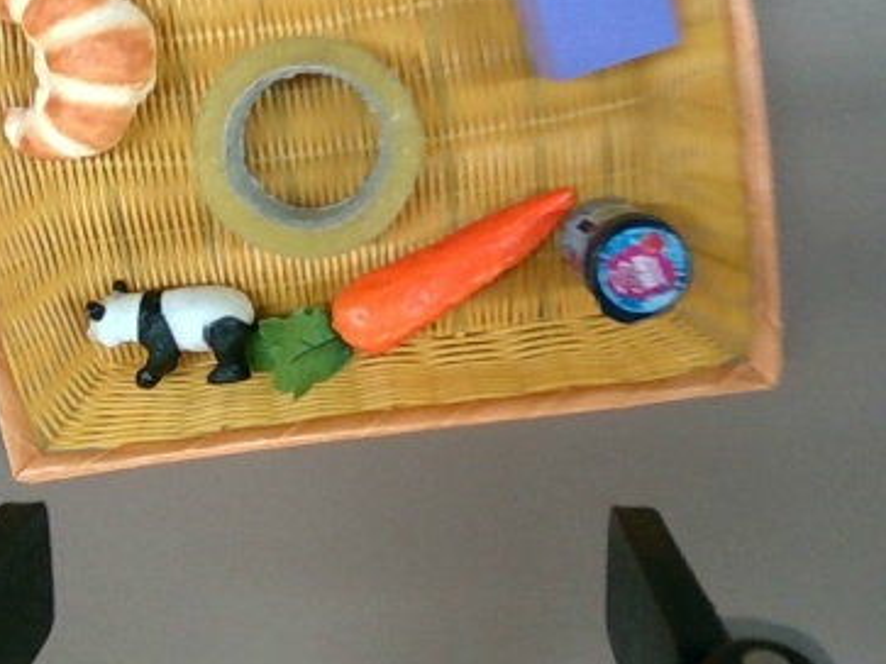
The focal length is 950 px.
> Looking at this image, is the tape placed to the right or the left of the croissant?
right
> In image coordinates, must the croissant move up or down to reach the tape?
down
